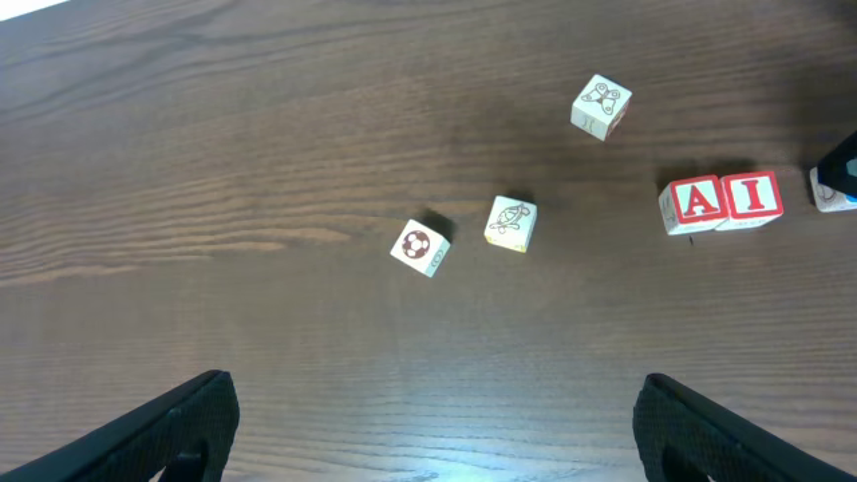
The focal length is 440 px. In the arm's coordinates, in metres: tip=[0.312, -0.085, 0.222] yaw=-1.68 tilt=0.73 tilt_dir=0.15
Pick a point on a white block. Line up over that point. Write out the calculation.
White block: pixel (421, 248)
Spot straight below the gripper: (500, 364)
Error right in the picture ≈ -0.052 m
Error up in the picture ≈ 0.081 m
Picture right, in the arm's axes = (cos(yaw), sin(yaw)) = (cos(-1.68), sin(-1.68)) = (-0.109, -0.994)
Picture up, in the arm's axes = (-sin(yaw), cos(yaw)) = (0.994, -0.109)
Move = error right × picture right + error up × picture up = -0.052 × (-0.109, -0.994) + 0.081 × (0.994, -0.109) = (0.086, 0.043) m
Goal = tip + move = (0.312, -0.085) + (0.086, 0.043) = (0.398, -0.042) m
Distance to move = √(0.086² + 0.043²) = 0.096 m
Already lined up (within 0.02 m)? 0.096 ≥ 0.02, so no
